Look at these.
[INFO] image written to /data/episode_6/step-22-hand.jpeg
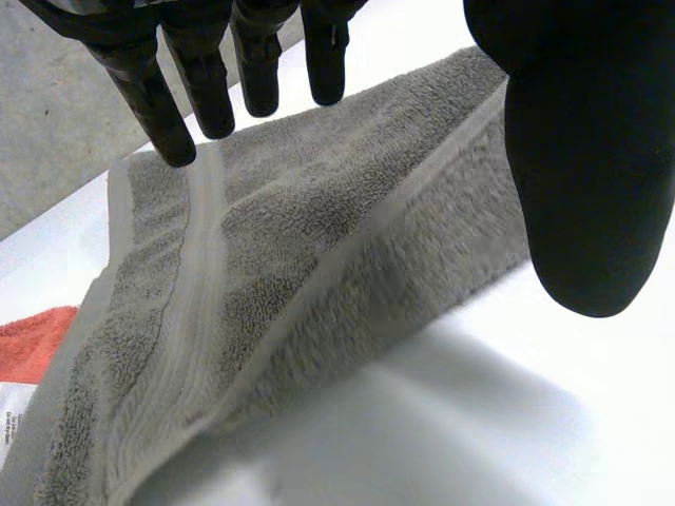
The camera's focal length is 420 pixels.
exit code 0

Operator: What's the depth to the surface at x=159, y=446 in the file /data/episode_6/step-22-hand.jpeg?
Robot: About 0.174 m from the camera.
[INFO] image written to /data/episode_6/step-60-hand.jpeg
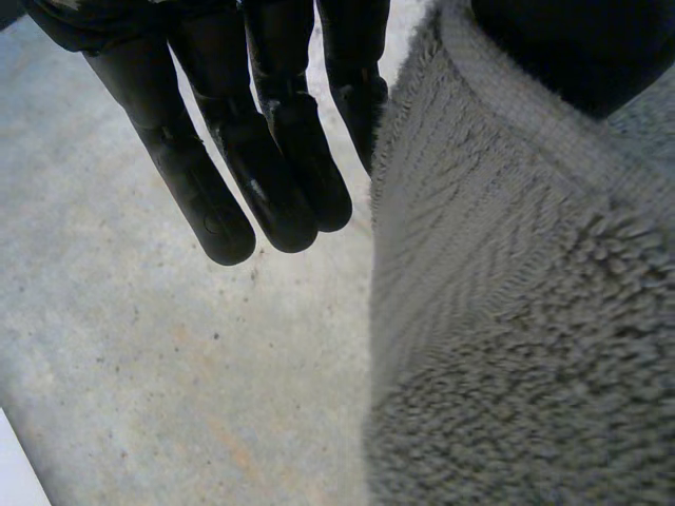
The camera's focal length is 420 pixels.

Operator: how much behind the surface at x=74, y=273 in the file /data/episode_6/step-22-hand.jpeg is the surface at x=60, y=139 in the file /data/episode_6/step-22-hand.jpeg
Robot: Approximately 0.204 m.
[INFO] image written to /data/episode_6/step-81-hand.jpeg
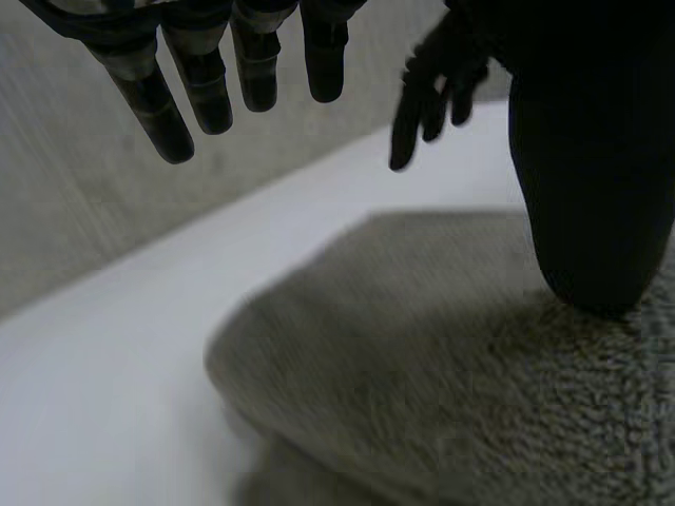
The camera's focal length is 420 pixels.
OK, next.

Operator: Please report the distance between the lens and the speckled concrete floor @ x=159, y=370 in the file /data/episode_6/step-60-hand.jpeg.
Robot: It's 0.591 m away.
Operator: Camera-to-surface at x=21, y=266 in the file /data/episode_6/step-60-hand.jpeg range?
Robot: Its depth is about 0.698 m.
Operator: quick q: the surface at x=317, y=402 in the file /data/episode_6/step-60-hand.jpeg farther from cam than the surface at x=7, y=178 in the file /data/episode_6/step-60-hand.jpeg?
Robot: no
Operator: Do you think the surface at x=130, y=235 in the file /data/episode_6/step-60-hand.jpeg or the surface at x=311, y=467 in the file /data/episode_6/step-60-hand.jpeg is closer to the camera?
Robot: Looks like the surface at x=311, y=467 in the file /data/episode_6/step-60-hand.jpeg.
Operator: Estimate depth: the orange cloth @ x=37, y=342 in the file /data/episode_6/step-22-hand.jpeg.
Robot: Close to 0.271 m.
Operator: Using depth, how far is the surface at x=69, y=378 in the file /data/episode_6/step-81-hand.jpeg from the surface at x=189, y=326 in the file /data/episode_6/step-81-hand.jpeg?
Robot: Close to 0.103 m.
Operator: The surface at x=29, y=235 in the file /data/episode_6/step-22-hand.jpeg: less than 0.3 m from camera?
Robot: no
